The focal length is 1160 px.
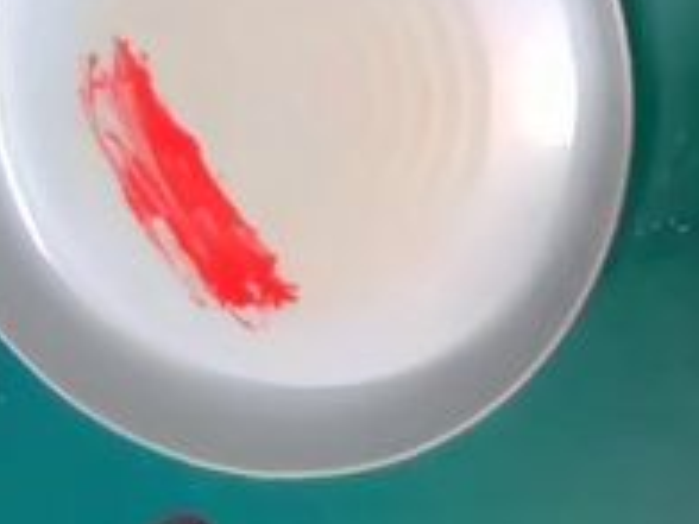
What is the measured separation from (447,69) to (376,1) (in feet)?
0.077

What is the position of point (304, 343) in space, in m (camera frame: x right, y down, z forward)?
(-0.010, 0.020, 0.304)

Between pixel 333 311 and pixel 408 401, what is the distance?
29mm

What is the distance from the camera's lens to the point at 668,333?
270 millimetres

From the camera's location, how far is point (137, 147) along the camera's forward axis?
307 mm

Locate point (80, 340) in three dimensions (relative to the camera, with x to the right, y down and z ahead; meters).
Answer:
(-0.069, 0.020, 0.321)

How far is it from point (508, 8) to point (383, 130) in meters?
0.043

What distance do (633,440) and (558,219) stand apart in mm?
59

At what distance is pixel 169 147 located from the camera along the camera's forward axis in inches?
11.94

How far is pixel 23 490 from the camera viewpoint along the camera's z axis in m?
0.355

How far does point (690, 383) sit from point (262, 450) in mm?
109

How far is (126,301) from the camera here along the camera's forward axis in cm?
32.0

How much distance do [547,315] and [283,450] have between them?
79 millimetres

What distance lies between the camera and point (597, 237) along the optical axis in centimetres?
25.9

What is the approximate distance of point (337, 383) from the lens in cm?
30.4

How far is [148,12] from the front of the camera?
0.296 m

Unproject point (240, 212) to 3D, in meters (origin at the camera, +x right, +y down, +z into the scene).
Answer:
(-0.026, -0.013, 0.301)

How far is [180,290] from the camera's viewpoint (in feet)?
1.029
